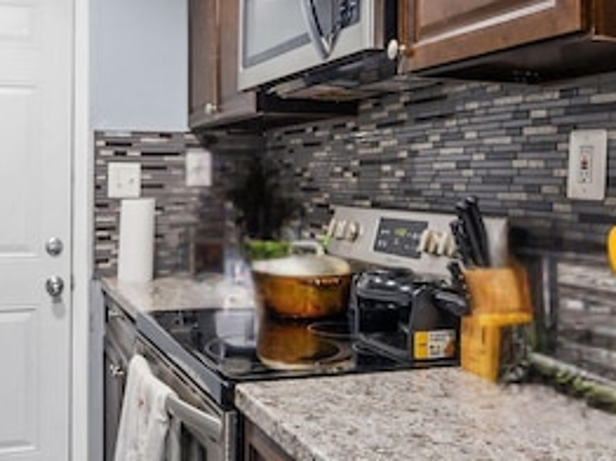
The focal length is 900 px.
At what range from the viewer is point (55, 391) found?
3416 mm

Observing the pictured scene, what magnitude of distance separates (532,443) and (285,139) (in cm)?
224

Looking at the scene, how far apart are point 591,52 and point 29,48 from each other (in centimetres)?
254

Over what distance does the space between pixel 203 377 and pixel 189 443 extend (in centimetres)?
19

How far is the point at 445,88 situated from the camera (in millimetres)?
2063

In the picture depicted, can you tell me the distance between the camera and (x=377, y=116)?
97.9 inches

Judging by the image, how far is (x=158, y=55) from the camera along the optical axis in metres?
3.43

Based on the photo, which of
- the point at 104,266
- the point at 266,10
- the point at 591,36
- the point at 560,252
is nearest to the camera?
the point at 591,36

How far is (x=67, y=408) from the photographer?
342 centimetres

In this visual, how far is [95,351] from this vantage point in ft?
11.1

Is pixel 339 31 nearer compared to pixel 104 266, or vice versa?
pixel 339 31

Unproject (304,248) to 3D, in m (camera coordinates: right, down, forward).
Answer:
(0.00, 0.06, 2.83)

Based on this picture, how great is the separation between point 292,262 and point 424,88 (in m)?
0.52

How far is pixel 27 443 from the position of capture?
3390 millimetres

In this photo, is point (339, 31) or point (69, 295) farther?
point (69, 295)

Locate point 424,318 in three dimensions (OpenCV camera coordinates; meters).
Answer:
(0.22, 0.17, 1.71)

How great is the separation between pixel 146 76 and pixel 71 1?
37cm

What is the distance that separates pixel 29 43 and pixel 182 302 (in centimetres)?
130

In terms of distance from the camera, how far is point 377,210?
2.40 m

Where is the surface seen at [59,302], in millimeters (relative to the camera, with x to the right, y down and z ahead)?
(-886, 263, 3412)

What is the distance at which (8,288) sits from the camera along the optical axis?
3.37 m

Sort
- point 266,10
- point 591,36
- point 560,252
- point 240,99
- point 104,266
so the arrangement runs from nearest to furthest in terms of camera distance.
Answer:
point 591,36
point 560,252
point 266,10
point 240,99
point 104,266
